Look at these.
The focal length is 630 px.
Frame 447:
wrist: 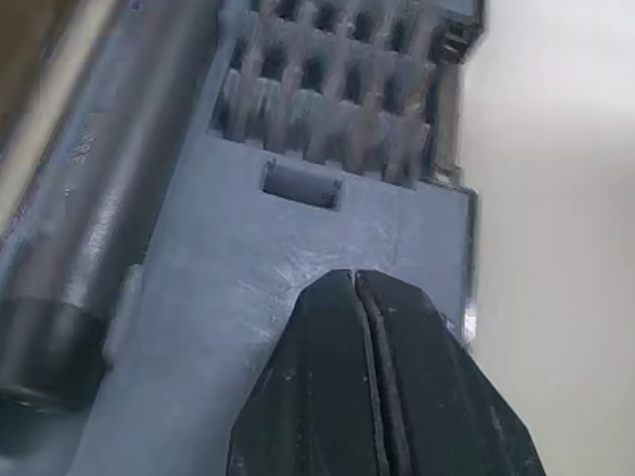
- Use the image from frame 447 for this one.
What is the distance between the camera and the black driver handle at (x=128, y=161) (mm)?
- ~101 mm
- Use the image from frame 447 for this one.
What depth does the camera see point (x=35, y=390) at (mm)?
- ~81 mm
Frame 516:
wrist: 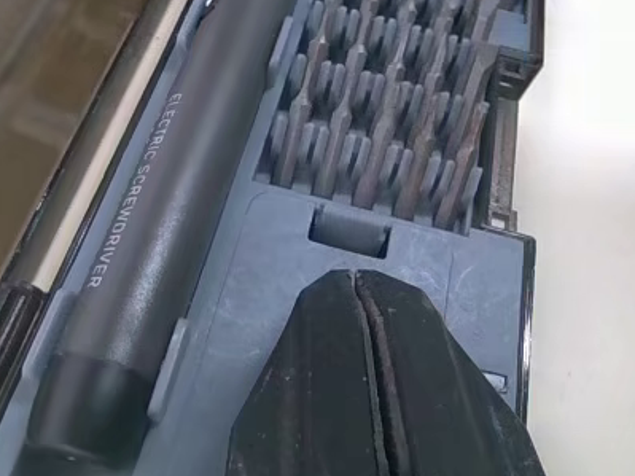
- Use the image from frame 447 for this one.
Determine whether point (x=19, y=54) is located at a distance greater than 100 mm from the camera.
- Yep
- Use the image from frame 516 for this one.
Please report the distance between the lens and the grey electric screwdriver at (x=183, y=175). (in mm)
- ~100 mm
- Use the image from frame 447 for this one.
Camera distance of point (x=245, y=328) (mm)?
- ~98 mm
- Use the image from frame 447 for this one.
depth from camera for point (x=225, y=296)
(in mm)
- ~100 mm
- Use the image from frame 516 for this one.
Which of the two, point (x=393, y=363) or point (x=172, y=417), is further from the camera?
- Point (x=172, y=417)
